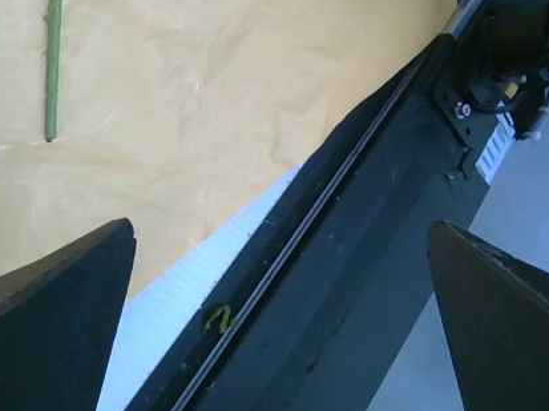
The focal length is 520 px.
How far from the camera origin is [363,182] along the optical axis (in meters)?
0.39

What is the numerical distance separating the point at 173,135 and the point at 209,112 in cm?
2.7

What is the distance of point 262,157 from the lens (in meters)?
0.34

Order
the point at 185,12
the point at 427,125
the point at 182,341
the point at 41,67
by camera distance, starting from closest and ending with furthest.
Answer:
the point at 41,67 < the point at 185,12 < the point at 182,341 < the point at 427,125

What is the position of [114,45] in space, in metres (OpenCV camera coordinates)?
(-0.087, -0.087, 0.279)

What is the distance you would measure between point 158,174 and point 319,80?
13.0 centimetres

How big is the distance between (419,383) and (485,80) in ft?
0.86

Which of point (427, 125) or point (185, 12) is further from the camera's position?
point (427, 125)

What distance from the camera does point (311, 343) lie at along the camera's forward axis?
14.56 inches

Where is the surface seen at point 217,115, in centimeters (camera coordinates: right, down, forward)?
(-3.5, -5.5, 31.5)

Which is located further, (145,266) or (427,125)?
(427,125)

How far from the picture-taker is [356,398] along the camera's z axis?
39.4 cm

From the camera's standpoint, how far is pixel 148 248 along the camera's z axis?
0.30m

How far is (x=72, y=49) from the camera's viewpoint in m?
0.27

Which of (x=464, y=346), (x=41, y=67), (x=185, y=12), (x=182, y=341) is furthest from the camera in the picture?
(x=182, y=341)

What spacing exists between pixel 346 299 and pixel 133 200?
0.17 m

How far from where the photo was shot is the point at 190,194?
0.31m

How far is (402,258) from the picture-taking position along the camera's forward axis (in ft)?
1.34

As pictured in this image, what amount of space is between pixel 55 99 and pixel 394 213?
25.5 centimetres

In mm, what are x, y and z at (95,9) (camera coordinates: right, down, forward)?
(-95, -104, 271)

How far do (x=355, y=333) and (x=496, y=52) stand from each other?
0.26 metres

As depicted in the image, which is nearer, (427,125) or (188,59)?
(188,59)

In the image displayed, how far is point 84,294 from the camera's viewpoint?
11.5 cm
